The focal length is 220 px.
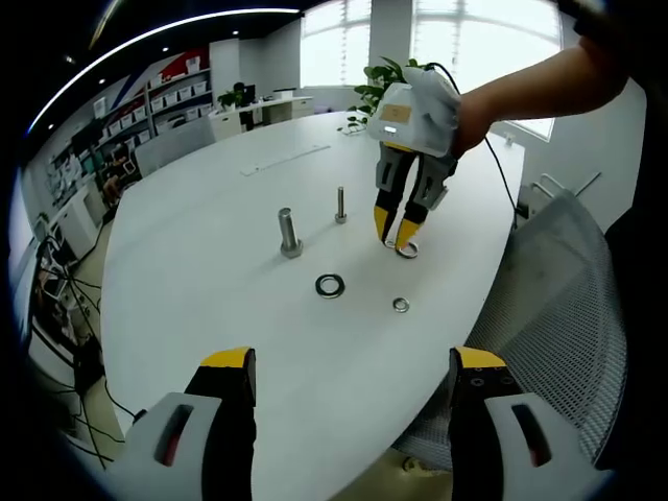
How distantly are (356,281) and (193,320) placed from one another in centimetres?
20.9

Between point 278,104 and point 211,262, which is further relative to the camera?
point 278,104

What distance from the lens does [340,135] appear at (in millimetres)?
766

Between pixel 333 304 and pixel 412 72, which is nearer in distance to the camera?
pixel 412 72

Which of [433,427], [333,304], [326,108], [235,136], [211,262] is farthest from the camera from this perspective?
[326,108]

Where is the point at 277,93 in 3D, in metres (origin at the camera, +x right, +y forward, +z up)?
(-0.990, 2.452, 2.345)

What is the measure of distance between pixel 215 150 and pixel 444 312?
3.072 feet

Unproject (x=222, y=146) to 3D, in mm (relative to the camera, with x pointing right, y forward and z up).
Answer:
(-514, 741, 457)

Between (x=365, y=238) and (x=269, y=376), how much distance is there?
0.742 feet

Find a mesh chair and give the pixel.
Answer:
[563, 313]

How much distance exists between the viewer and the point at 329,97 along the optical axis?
3.02 m

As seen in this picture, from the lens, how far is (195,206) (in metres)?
0.40

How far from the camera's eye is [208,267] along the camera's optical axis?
27.4cm

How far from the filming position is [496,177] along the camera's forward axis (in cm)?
57.3

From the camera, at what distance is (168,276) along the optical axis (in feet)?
0.85

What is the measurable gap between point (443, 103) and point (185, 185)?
0.65 meters

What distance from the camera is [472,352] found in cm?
9.4

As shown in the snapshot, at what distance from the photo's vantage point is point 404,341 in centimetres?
21.0
